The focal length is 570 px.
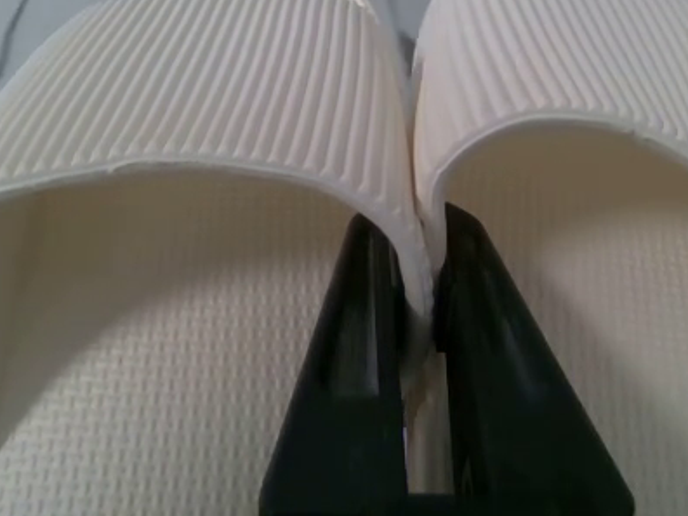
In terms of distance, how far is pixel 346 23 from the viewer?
0.492 ft

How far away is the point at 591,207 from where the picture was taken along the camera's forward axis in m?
0.16

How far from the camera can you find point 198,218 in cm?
16.8

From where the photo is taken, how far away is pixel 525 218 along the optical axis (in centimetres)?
15.5

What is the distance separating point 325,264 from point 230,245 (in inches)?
1.12

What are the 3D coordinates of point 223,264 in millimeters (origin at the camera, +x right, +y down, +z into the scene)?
(-34, 2, 164)

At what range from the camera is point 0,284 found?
0.15 m

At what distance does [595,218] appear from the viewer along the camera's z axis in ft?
0.52

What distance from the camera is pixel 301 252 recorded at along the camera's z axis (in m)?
0.17

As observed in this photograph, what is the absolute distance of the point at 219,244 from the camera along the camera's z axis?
0.17 m

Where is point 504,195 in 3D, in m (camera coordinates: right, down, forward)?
(0.044, -0.017, 0.151)

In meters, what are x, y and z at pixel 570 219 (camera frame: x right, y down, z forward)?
(0.064, -0.011, 0.158)

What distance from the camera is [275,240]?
170mm
